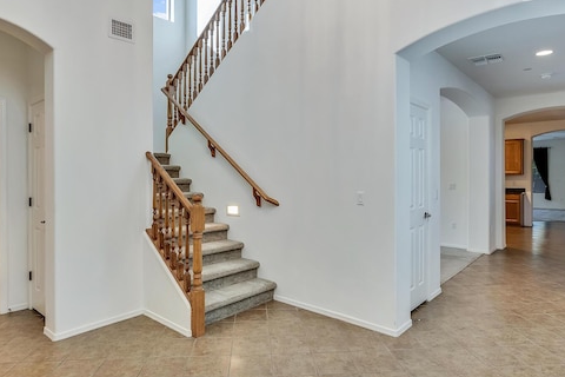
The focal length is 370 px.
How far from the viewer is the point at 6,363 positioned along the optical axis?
8.76 ft

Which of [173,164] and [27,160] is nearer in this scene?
[27,160]

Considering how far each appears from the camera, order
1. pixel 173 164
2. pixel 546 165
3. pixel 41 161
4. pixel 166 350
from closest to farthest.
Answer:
pixel 166 350 → pixel 41 161 → pixel 173 164 → pixel 546 165

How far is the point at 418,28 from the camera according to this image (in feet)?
9.30

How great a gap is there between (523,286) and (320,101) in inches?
131

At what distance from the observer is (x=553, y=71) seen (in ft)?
15.7

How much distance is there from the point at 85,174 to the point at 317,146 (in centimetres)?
209

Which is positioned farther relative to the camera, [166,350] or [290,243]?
[290,243]

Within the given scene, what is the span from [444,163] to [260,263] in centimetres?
430

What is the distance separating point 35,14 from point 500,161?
6964 millimetres

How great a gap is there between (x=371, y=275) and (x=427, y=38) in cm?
198

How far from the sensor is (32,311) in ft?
12.1

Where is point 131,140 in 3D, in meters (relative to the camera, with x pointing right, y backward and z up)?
(-1.44, -3.50, 0.46)

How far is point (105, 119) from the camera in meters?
3.31

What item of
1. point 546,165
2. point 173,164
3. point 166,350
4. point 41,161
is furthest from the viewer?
point 546,165

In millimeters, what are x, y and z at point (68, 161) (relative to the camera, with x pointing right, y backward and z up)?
(-1793, -3088, 225)

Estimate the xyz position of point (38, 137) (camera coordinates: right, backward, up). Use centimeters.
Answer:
(-240, -360, 51)

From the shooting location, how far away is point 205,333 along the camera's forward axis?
314cm

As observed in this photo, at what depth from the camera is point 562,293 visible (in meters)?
4.22

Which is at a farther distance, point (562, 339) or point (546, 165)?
point (546, 165)

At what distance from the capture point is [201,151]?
4610 millimetres

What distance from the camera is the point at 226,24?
15.4 ft

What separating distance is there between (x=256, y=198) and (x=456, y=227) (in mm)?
4293
